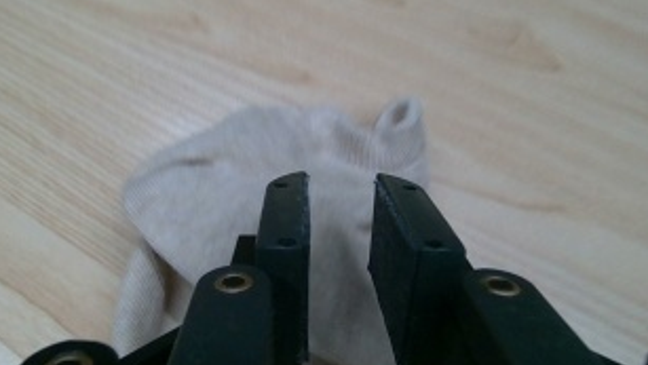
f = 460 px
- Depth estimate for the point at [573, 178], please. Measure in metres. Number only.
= 0.161
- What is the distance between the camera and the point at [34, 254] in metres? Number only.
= 0.128
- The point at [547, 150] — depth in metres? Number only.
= 0.165
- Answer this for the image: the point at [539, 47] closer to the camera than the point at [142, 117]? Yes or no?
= no
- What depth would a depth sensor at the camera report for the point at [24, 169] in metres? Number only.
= 0.140
